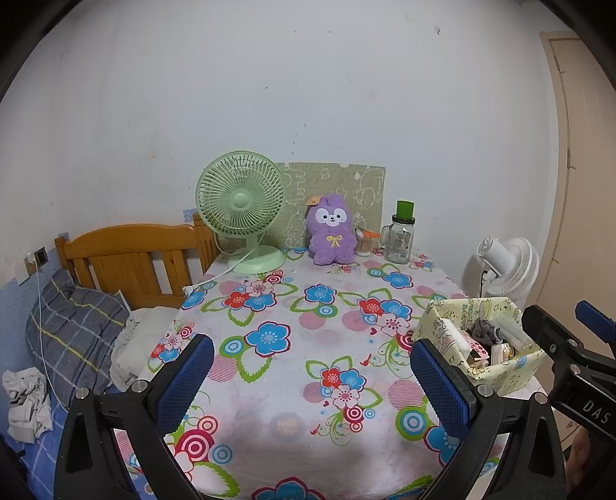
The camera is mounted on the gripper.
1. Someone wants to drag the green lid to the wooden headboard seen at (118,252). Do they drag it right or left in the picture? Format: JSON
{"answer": "left"}
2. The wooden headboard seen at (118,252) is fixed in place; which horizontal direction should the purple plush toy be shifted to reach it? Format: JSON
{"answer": "left"}
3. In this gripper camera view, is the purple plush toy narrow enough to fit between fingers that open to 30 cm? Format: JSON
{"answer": true}
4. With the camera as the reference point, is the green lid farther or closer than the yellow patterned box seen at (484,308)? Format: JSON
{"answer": "farther"}
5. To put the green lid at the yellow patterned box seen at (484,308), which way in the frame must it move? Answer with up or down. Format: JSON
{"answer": "down"}
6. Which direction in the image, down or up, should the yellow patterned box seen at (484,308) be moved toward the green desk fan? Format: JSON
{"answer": "up"}
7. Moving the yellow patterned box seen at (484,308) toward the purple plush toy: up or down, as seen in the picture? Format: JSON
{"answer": "up"}
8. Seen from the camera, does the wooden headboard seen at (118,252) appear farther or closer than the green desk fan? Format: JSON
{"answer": "farther"}
